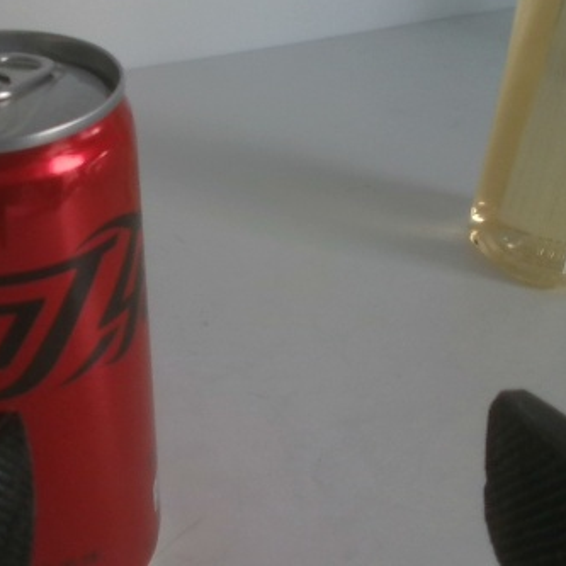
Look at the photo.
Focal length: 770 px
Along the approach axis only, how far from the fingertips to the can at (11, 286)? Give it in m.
About 0.026 m along the axis.
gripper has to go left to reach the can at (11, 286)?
yes
